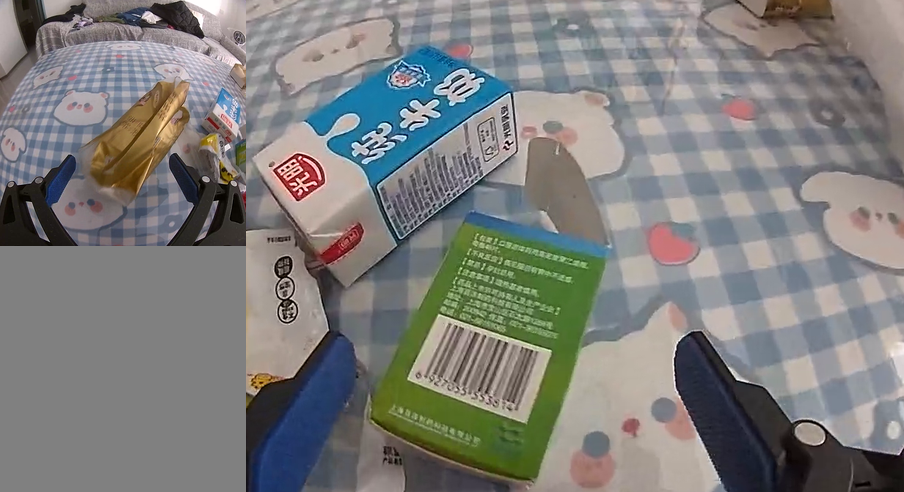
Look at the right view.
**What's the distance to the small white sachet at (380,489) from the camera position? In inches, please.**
That's 4.3 inches.

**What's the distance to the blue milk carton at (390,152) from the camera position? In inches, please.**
That's 6.9 inches.

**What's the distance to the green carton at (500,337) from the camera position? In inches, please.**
That's 4.7 inches.

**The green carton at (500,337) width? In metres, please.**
Something like 0.047 metres.

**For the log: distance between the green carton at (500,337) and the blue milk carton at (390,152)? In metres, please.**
roughly 0.093 metres

